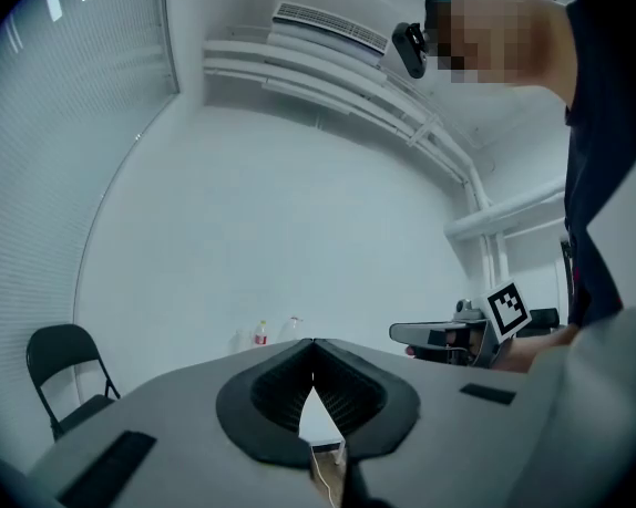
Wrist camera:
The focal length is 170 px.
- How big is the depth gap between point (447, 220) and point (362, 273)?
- 61.5 cm
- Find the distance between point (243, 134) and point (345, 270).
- 139.2 cm
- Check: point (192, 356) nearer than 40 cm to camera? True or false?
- False
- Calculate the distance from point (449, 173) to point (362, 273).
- 187.6 cm
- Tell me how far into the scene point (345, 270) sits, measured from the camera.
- 116.2 cm
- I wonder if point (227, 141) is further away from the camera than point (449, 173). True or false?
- False
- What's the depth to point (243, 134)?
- 116.1 cm
